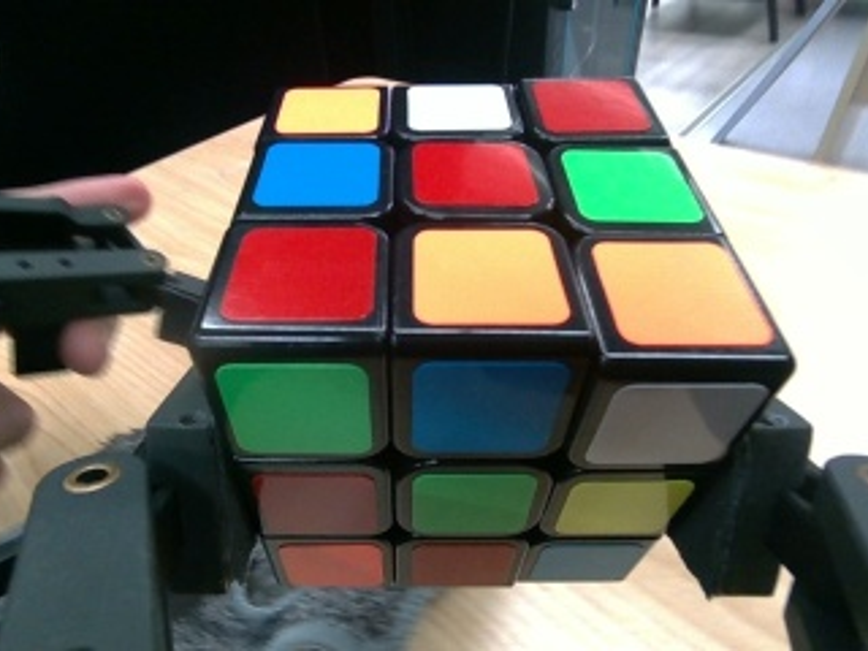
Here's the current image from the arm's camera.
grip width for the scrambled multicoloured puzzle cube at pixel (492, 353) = 6.0 cm
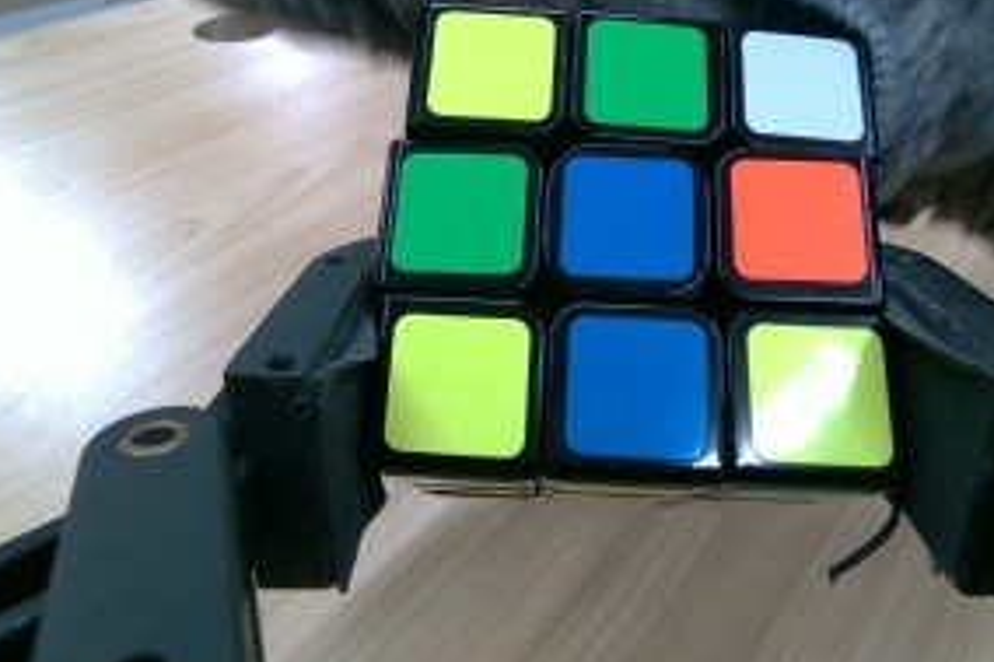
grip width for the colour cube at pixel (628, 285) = 5.7 cm
